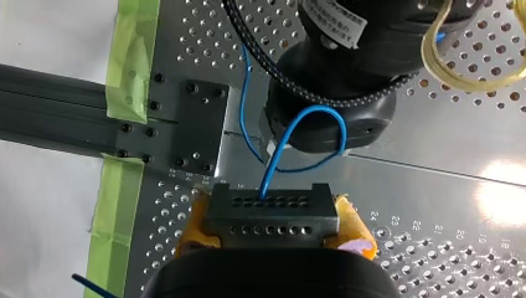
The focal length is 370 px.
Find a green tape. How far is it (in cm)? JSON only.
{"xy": [135, 26], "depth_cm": 41.3}
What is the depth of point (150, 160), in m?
0.42
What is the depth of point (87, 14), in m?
0.43
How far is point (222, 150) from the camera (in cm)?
40.0
